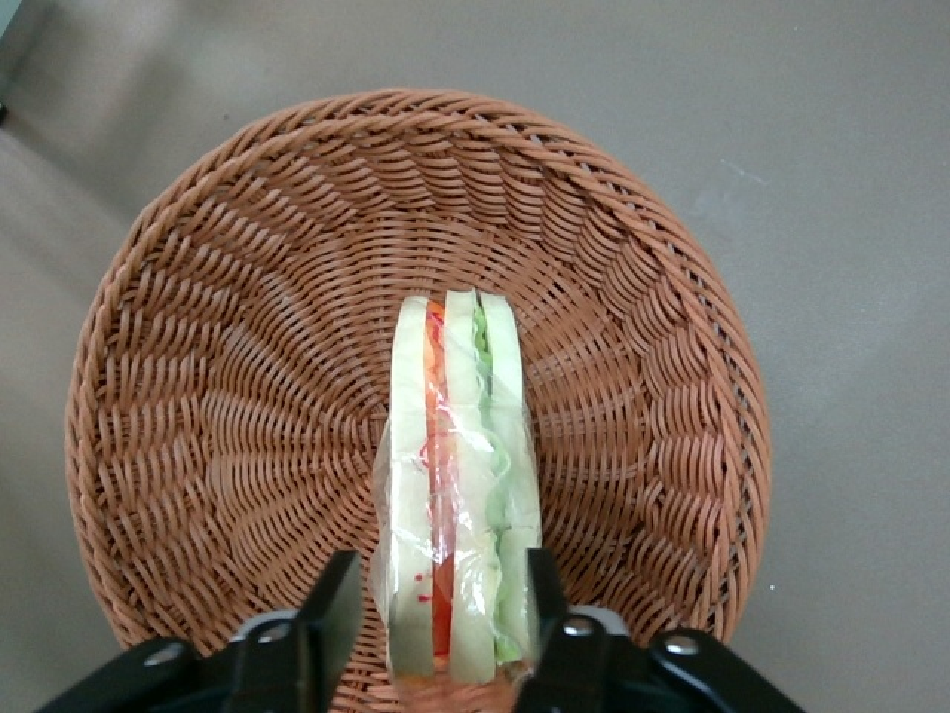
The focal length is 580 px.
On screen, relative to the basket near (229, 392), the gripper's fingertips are lower.
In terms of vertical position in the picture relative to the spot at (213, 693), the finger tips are further up.
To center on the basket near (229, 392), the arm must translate left.
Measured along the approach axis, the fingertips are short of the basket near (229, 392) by 0.128 meters.
